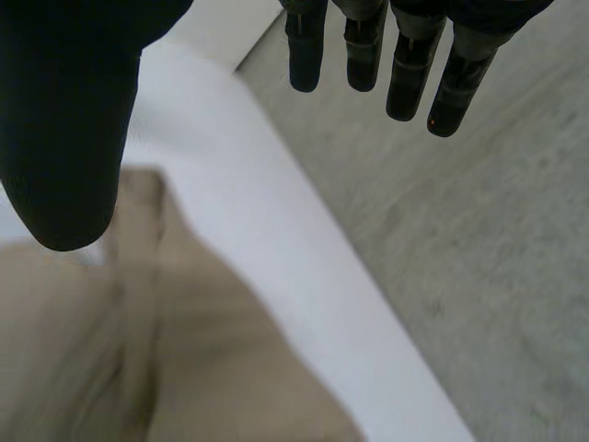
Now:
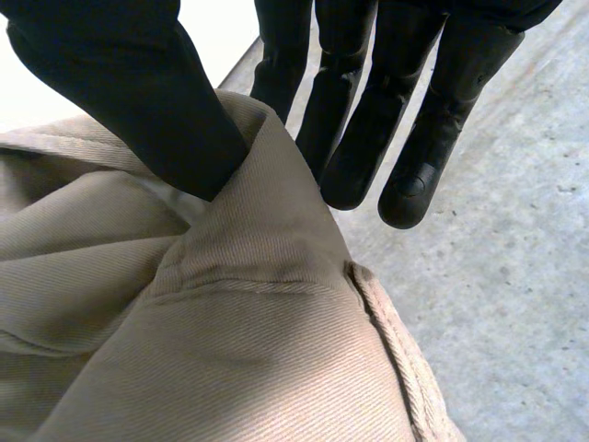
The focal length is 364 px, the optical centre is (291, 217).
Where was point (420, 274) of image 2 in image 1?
[513, 184]
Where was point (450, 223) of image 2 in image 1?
[563, 128]
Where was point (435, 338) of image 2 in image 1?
[518, 252]
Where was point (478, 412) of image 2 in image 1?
[551, 333]
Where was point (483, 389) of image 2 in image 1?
[564, 310]
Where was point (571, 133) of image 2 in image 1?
out of view
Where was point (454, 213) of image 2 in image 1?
[571, 116]
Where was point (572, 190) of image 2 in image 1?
out of view
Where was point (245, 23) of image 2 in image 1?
out of view
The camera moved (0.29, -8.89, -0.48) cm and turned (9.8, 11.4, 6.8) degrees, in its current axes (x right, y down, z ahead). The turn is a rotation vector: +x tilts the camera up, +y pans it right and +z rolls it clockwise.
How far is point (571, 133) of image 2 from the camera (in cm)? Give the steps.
Match in image 1: out of view, so can't triangulate
Depth: about 60.8 cm
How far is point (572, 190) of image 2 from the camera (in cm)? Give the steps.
Match in image 1: out of view, so can't triangulate
Depth: about 59.3 cm
